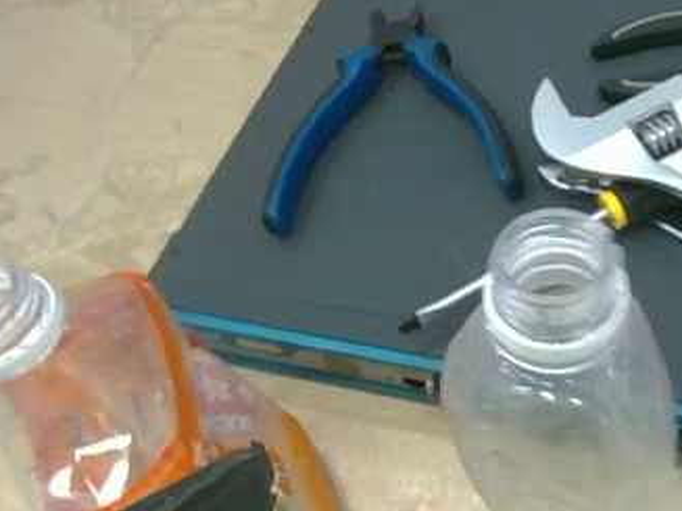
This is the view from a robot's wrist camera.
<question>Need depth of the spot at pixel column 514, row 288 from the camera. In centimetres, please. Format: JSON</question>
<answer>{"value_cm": 19.1}</answer>
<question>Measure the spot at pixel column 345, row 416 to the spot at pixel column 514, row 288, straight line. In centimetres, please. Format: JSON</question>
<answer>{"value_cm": 24.2}</answer>
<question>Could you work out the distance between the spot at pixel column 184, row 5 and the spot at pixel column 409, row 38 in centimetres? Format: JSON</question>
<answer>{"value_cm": 24.3}</answer>
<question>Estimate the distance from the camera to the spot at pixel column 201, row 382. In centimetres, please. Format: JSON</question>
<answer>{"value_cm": 33.6}</answer>
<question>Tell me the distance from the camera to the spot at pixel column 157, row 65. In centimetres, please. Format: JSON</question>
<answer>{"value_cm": 62.5}</answer>
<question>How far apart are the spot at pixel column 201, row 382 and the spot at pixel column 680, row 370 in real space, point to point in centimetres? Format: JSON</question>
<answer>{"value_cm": 17.6}</answer>
